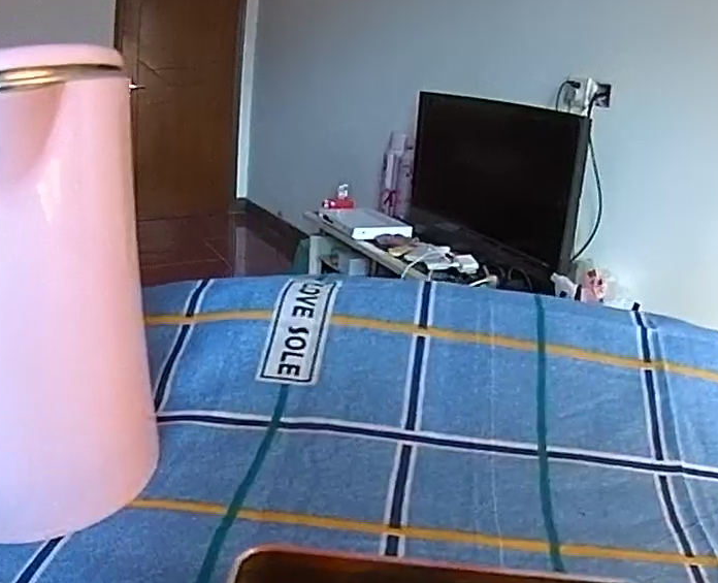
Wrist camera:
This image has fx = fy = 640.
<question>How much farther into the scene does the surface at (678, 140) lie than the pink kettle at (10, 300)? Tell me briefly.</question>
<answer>121.8 cm.</answer>
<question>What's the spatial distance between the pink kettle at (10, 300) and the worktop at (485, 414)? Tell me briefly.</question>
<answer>Approximately 26.5 cm.</answer>
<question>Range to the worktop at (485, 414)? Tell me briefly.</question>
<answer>That's 36.4 cm.</answer>
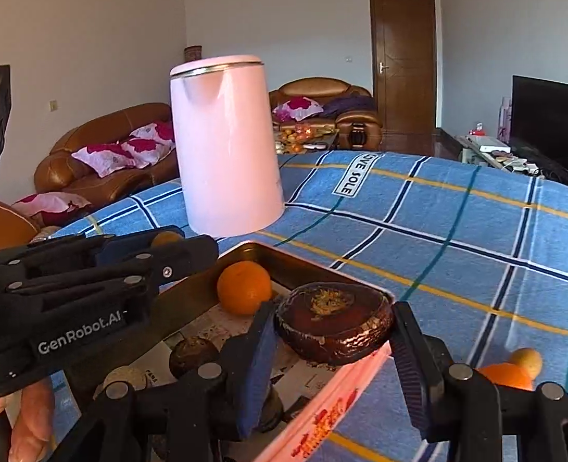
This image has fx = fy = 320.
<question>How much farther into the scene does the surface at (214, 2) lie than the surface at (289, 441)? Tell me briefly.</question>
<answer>345.5 cm.</answer>
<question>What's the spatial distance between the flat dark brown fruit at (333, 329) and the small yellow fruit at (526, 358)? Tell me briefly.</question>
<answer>Approximately 15.6 cm.</answer>
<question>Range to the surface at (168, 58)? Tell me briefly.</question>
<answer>That's 364.2 cm.</answer>
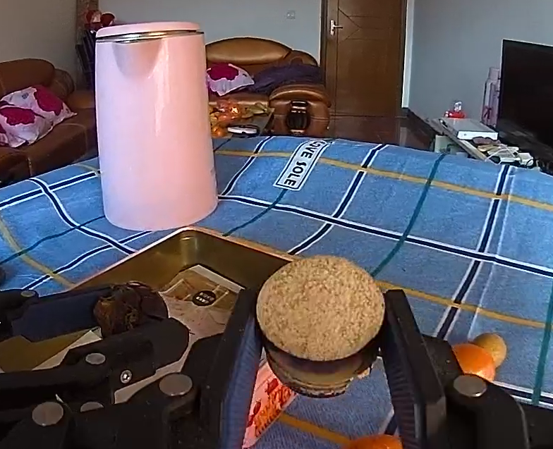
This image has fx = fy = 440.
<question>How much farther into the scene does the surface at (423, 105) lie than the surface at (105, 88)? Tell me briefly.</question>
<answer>341.7 cm.</answer>
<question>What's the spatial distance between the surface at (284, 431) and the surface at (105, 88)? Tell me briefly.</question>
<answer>Approximately 35.8 cm.</answer>
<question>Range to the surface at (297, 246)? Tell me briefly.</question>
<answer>That's 41.6 cm.</answer>
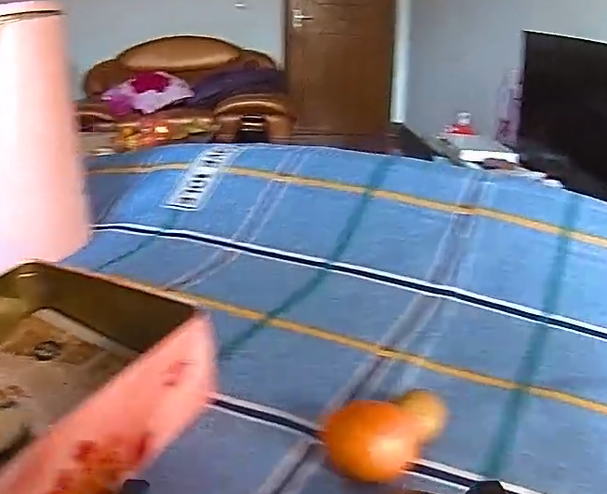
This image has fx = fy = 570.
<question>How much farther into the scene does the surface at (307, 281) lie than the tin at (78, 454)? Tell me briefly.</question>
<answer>20.3 cm.</answer>
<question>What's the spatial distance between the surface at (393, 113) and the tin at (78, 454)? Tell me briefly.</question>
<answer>Approximately 463.6 cm.</answer>
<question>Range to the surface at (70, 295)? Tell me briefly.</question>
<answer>That's 32.4 cm.</answer>
